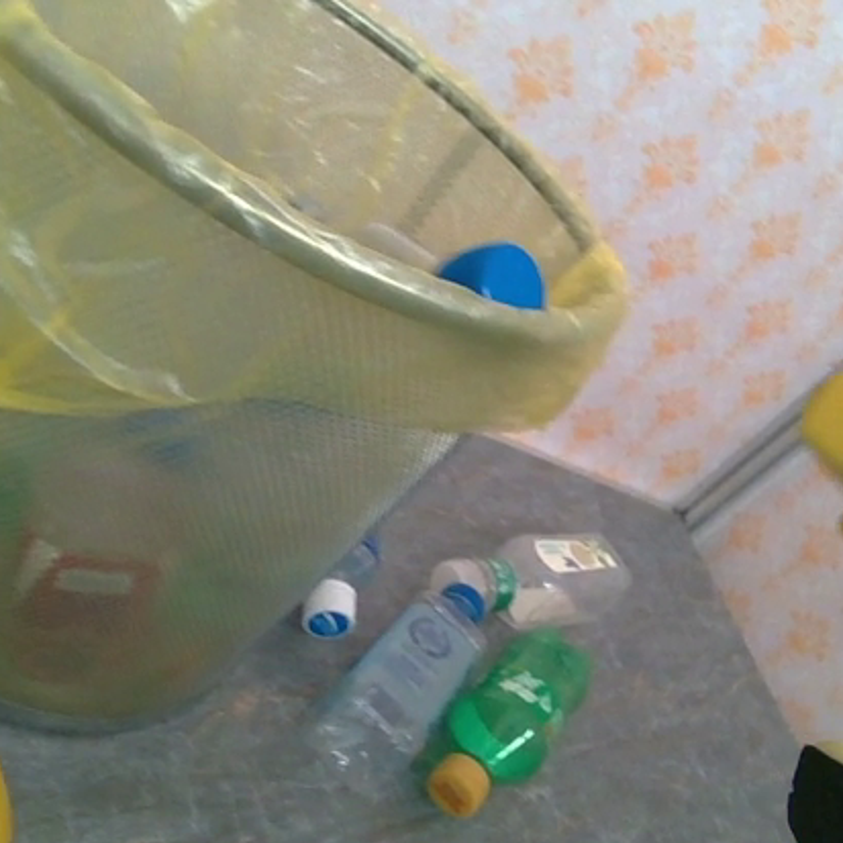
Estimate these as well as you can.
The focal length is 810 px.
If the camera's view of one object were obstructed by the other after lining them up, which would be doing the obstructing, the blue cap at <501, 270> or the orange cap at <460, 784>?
the blue cap
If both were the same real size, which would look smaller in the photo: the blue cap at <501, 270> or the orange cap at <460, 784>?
the orange cap
